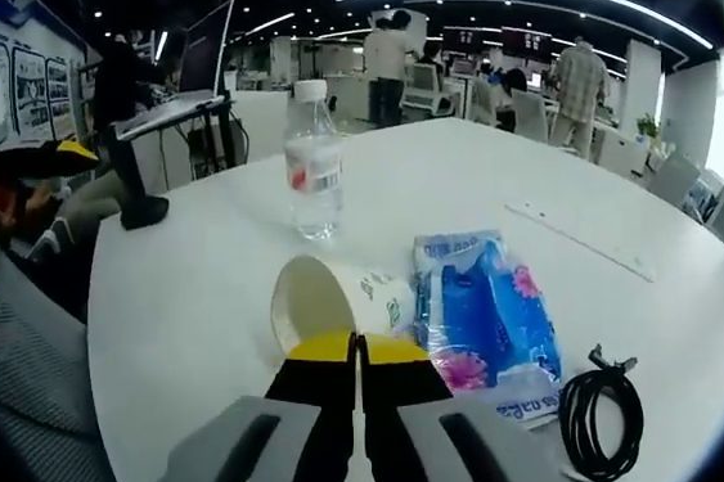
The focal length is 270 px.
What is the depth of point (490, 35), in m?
2.48
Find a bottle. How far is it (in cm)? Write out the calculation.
Position in the image: (310, 136)
Edges: (286, 160), (340, 158)
Size in the image = √((340 − 286)² + (160 − 158)²) = 54 px
Actual size ≈ 5.6 cm
Depth = focal length × actual size ÷ size in the image = 270 × 5.6 ÷ 54 = 28.0 cm
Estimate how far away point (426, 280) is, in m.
0.24
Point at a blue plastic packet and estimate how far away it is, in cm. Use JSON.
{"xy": [485, 330], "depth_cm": 16.2}
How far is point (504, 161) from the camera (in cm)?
57.2
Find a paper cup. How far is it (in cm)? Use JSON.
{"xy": [322, 297], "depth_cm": 14.5}
